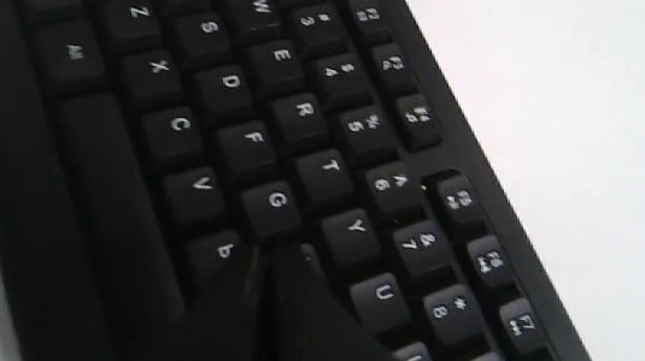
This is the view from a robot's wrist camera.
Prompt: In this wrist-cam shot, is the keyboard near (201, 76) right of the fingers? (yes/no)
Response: No.

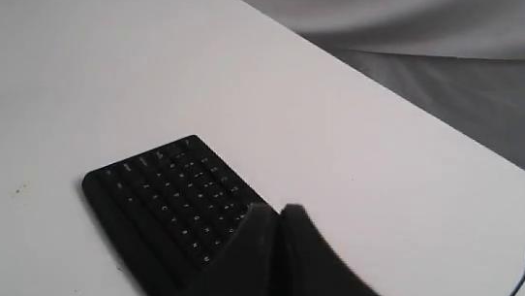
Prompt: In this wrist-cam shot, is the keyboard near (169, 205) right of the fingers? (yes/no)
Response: No.

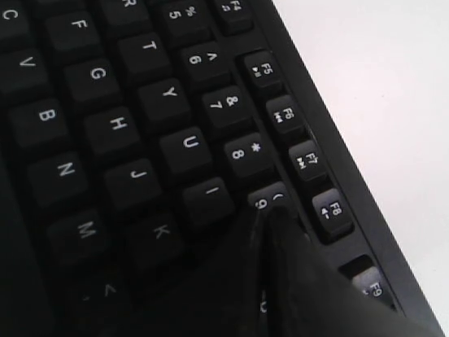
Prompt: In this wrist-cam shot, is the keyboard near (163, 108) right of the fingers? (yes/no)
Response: No.

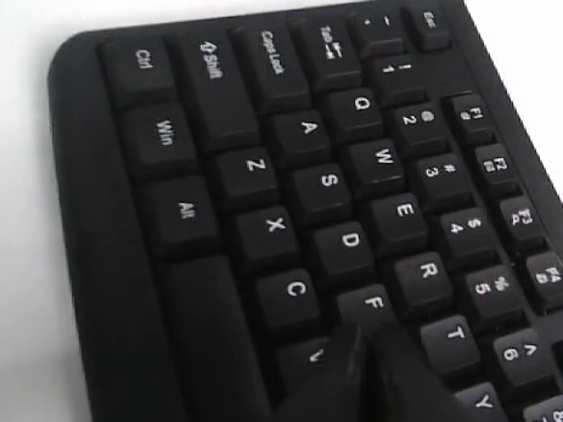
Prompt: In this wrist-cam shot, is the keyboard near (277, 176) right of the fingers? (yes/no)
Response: No.

